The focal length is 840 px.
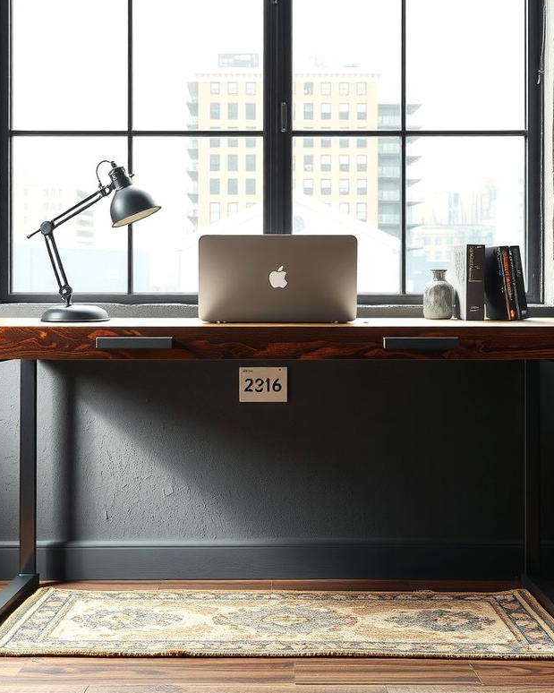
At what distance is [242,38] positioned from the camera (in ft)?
9.40

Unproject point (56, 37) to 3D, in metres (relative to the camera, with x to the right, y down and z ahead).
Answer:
(-0.76, -1.06, 2.89)

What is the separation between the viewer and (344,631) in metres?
2.30

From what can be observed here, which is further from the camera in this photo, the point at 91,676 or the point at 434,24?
the point at 434,24

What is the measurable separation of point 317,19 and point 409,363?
1210 mm

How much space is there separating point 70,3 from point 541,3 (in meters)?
1.61

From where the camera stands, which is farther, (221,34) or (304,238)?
(221,34)

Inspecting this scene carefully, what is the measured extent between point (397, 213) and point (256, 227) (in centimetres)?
49

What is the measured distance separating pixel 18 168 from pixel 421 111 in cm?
140

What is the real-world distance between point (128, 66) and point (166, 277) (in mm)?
729

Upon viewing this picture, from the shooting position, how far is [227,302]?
235cm

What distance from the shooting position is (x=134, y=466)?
2.81m

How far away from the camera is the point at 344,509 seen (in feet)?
9.19

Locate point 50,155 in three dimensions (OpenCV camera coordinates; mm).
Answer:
(-781, -659, 2893)

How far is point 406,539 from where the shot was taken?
2801 mm

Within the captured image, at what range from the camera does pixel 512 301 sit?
248 cm

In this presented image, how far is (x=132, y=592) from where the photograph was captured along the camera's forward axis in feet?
8.65

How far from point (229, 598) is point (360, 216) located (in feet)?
4.38

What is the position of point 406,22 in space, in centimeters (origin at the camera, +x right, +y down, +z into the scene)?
(44, -110, 287)

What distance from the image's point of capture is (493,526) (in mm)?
2804
